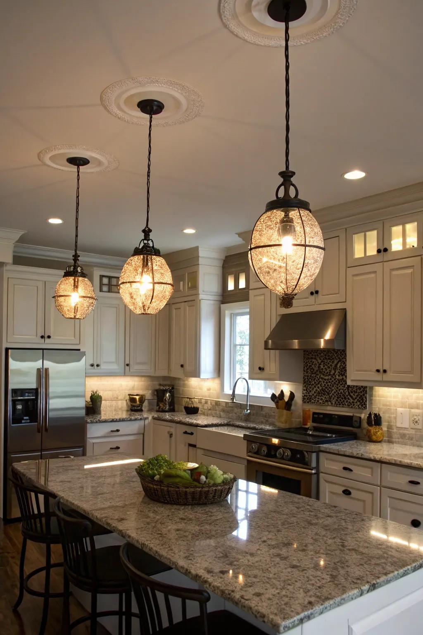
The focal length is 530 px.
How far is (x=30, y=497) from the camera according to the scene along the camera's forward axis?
2916mm

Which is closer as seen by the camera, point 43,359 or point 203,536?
point 203,536

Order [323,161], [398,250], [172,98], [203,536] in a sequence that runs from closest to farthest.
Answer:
[203,536], [172,98], [323,161], [398,250]

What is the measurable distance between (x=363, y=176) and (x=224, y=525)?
2403 mm

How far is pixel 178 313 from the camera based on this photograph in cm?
639

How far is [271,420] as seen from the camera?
17.3 ft

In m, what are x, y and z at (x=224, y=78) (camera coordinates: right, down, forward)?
(0.05, -1.03, 2.31)

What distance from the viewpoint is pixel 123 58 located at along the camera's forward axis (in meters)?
2.16

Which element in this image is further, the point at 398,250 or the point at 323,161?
the point at 398,250

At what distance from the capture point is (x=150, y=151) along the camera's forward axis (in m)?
2.95

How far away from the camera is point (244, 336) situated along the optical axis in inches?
232

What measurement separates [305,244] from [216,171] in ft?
6.20

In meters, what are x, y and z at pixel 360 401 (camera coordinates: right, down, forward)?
(1.22, 0.69, 4.38)

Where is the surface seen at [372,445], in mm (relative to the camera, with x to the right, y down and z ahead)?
(1217, 961, 4031)

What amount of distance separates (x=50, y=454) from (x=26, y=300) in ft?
5.24

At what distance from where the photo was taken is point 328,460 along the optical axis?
12.8ft

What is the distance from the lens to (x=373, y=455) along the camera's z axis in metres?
3.59

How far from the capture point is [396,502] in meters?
3.48

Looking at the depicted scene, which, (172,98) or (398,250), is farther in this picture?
(398,250)

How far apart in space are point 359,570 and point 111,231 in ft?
13.5

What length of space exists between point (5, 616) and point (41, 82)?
303cm

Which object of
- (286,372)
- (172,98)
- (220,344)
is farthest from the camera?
(220,344)

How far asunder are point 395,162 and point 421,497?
207cm
